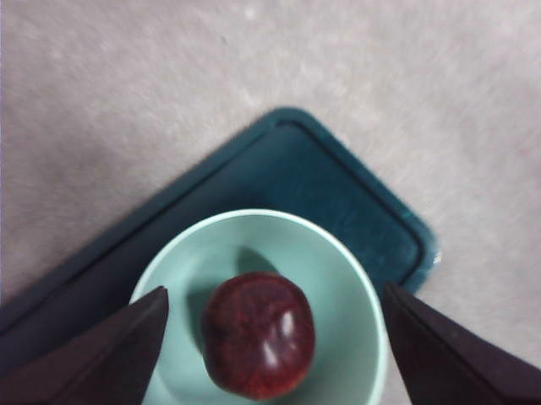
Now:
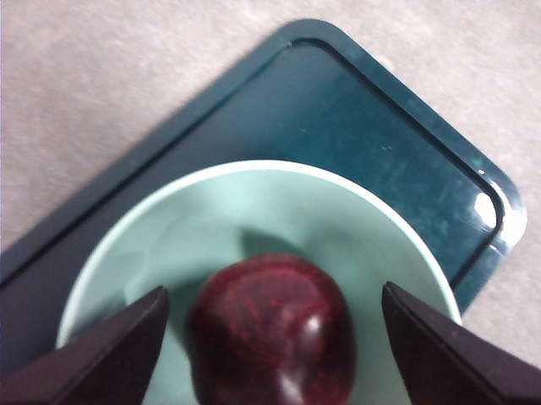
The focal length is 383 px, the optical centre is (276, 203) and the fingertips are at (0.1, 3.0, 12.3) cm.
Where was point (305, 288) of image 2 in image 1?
[284, 292]
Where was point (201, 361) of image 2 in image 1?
[213, 337]
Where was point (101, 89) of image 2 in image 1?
[137, 147]
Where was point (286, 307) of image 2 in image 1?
[271, 303]
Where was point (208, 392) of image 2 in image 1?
[218, 356]
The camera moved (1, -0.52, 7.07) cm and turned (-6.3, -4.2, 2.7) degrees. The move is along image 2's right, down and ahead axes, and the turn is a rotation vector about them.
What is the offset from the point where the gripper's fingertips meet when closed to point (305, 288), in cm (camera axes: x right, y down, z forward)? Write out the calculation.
Same point in image 1: (284, 292)
Lens distortion: small
Without the rotation = (284, 292) rotated by (6.3, 4.2, -2.7) degrees = (315, 248)
Disparity in y = 248 - 288 = -40 px
Pixels from centre = 248 - 203 = 45 px
Depth = (focal length * move down - pixels from centre * move ahead) / disparity = (383 * (-0.52) - 45 * 7.07) / (-40) = (-199.16 - 318.15) / (-40) = -517.31 / (-40) = 12.9 cm
Right of the camera = (x - centre x) * depth / focal length = (305 - 276) * 12.9 / 383 = 1.0 cm
Down from the camera = (y - centre y) * depth / focal length = (288 - 203) * 12.9 / 383 = 2.9 cm
From the fingertips = (right, down, depth) - fingertips = (1.0, 2.9, 12.9) - (0.1, 3.0, 12.3) = (0.9, -0.1, 0.6) cm
Would closing now pinch that exact spot? maybe
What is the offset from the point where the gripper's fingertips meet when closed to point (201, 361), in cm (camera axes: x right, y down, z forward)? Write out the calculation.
Same point in image 1: (213, 337)
Lens distortion: small
Without the rotation = (213, 337) rotated by (6.3, 4.2, -2.7) degrees = (248, 292)
Disparity in y = 292 - 361 = -69 px
Pixels from centre = 292 - 203 = 89 px
Depth = (focal length * move down - pixels from centre * move ahead) / disparity = (383 * (-0.52) - 89 * 7.07) / (-69) = (-199.16 - 629.23) / (-69) = -828.39 / (-69) = 12.0 cm
Right of the camera = (x - centre x) * depth / focal length = (201 - 276) * 12.0 / 383 = -2.3 cm
Down from the camera = (y - centre y) * depth / focal length = (361 - 203) * 12.0 / 383 = 5.0 cm
From the fingertips = (right, down, depth) - fingertips = (-2.3, 5.0, 12.0) - (0.1, 3.0, 12.3) = (-2.4, 2.0, -0.3) cm
Would closing now pinch that exact spot? maybe
